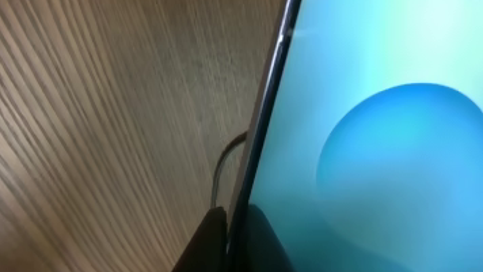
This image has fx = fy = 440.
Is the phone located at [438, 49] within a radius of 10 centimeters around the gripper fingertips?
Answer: Yes.
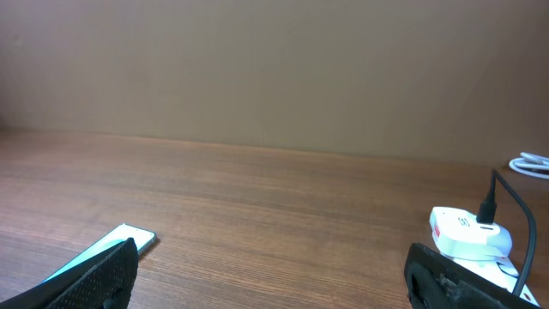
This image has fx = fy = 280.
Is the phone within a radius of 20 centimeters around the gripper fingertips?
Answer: No.
